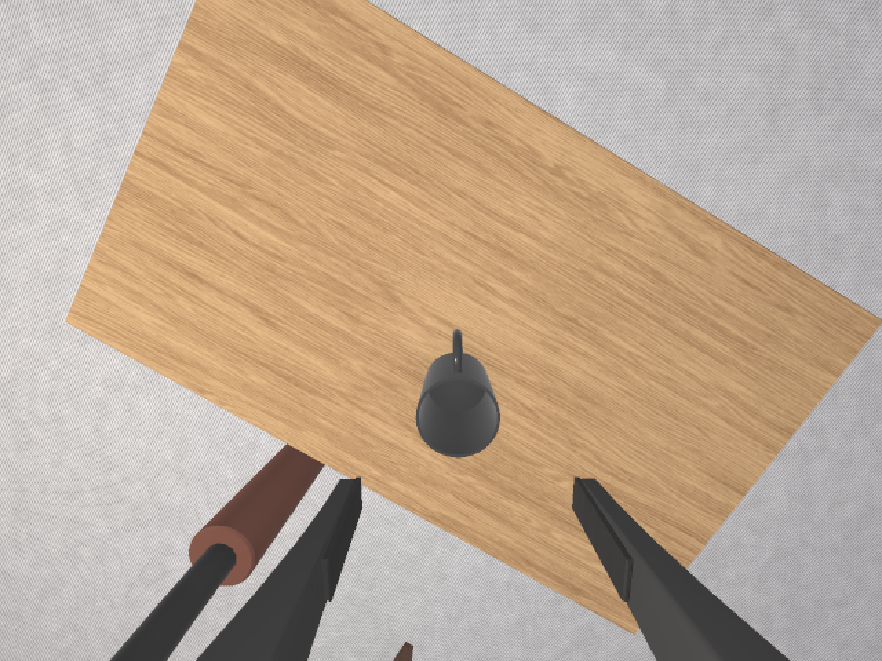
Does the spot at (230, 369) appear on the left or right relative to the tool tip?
Going by the photo, left.

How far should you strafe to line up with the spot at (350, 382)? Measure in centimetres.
12 centimetres left or so.

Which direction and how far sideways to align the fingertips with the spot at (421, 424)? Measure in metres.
0.03 metres left, more or less.

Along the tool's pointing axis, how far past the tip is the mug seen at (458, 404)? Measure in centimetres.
Approx. 30 centimetres.

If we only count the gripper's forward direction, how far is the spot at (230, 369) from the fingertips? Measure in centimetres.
32 centimetres forward.

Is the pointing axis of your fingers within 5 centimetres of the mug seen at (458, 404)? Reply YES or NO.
NO

